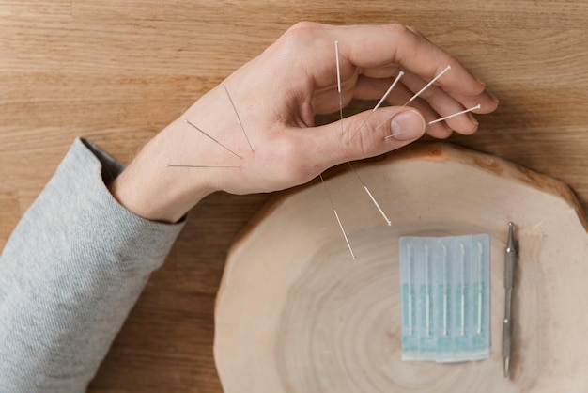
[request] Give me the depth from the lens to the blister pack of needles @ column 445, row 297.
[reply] 27.7 in
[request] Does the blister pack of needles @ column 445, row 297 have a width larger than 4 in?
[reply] no
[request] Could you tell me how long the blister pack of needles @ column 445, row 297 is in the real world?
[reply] 3.1 in
